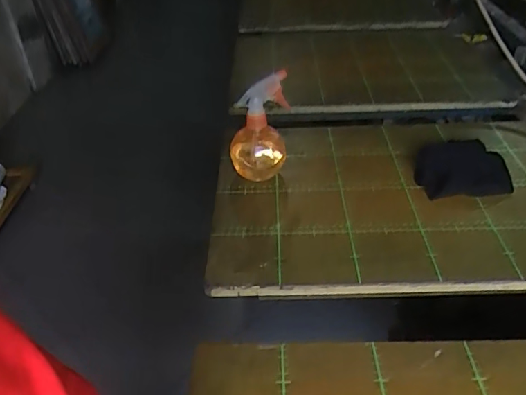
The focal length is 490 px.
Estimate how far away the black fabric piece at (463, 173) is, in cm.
77.3
